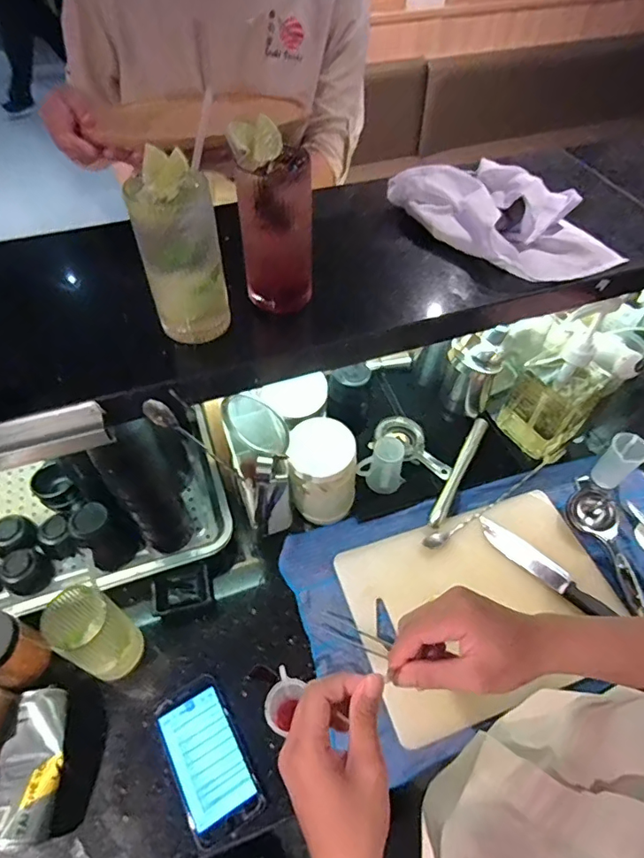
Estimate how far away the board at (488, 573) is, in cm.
66.3
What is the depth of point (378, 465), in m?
0.718
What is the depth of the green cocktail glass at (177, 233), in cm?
45.3
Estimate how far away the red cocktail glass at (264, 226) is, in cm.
48.3
